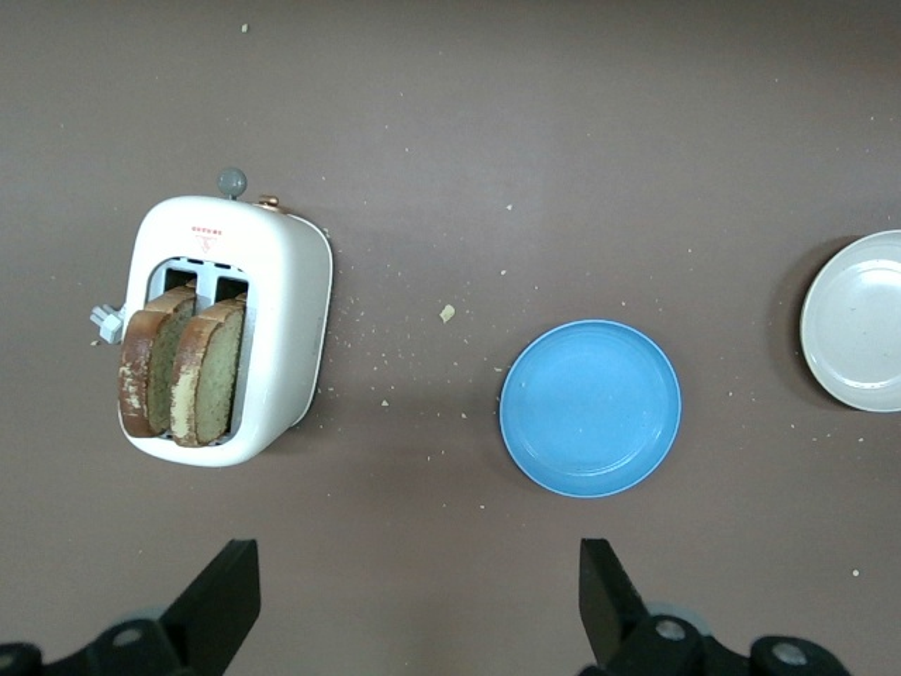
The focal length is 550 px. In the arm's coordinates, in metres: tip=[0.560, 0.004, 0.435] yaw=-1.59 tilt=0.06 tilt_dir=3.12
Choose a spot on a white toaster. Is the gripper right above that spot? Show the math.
White toaster: at (290, 324)
Going straight down, the gripper lands at: (446, 341)
Offset right in the picture ≈ -0.128 m
Offset up in the picture ≈ 0.037 m
Picture right, in the arm's axes = (cos(yaw), sin(yaw)) = (cos(-1.59), sin(-1.59)) = (-0.019, -1.000)
Picture up, in the arm's axes = (-sin(yaw), cos(yaw)) = (1.000, -0.019)
Move = offset right × picture right + offset up × picture up = -0.128 × (-0.019, -1.000) + 0.037 × (1.000, -0.019) = (0.039, 0.127) m
New position = tip + move = (0.560, 0.004) + (0.039, 0.127) = (0.599, 0.131) m
Length of the move = √(0.039² + 0.127²) = 0.133 m
Lined up (within 0.02 m)? 0.133 ≥ 0.02, so no
